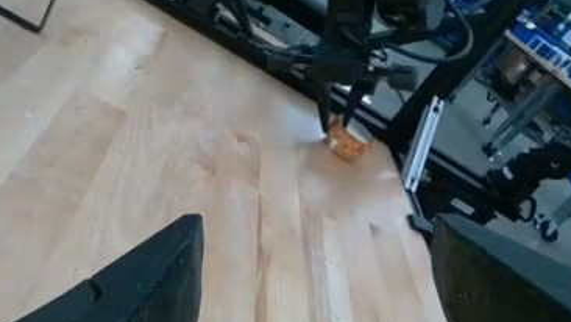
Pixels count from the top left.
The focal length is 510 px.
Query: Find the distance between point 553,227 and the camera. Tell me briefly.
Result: The range from the camera to point 553,227 is 144.3 in.
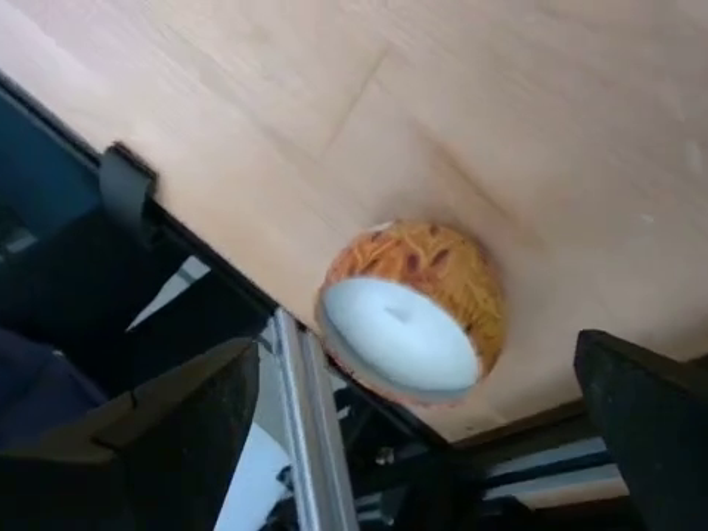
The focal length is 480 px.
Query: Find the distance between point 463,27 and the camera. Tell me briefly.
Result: The range from the camera to point 463,27 is 4.2 in.
